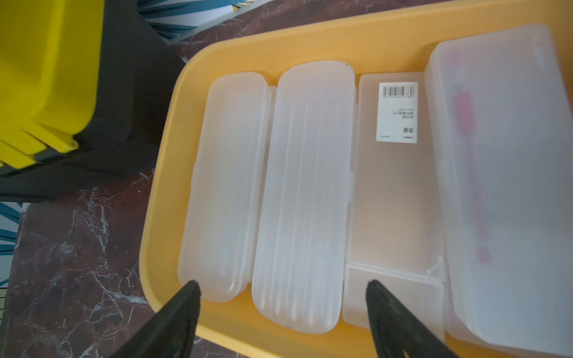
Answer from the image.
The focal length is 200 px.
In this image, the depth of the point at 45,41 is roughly 5.3 in.
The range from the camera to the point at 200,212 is 8.1 in.
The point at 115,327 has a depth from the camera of 10.5 in.
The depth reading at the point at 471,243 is 5.2 in.
